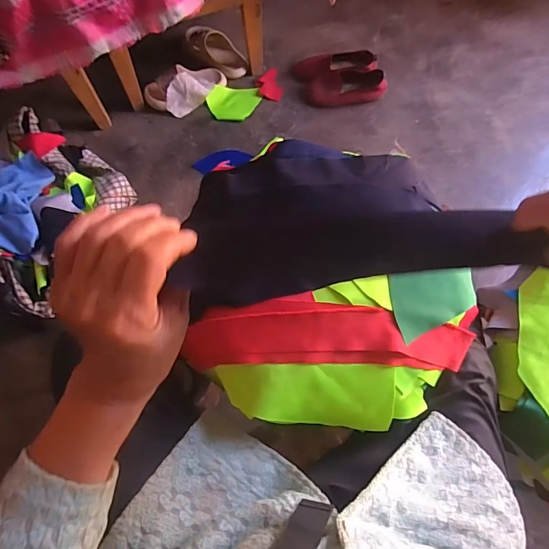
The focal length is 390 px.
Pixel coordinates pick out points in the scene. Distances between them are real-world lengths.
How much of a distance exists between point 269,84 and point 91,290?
1064 millimetres

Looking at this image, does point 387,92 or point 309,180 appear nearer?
point 309,180

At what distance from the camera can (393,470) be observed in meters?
0.43

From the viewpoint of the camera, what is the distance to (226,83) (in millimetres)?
1110

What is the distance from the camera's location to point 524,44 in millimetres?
1251

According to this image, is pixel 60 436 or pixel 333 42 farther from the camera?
pixel 333 42

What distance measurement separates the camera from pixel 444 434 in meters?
0.48

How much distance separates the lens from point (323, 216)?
0.44 m

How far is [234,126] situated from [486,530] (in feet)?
3.29

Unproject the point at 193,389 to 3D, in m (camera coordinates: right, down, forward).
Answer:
(-0.147, 0.208, 0.714)

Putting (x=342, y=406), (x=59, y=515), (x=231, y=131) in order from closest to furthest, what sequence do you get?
(x=59, y=515), (x=342, y=406), (x=231, y=131)

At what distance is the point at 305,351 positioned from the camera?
0.41 metres

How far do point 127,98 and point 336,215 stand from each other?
85.9 cm

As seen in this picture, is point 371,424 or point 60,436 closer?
point 60,436

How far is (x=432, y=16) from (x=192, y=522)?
1462 mm

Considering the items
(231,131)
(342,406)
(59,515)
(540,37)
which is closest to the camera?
(59,515)

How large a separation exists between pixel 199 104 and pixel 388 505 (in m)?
1.03

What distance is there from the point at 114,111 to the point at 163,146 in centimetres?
17.0

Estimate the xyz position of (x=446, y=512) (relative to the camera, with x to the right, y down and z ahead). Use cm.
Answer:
(17.9, 24.9, 41.0)

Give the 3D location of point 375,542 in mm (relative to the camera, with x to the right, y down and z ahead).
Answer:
(88, 233, 342)

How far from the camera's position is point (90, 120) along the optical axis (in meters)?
1.04

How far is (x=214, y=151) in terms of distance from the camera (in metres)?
1.04

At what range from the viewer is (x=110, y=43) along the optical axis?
76.6cm
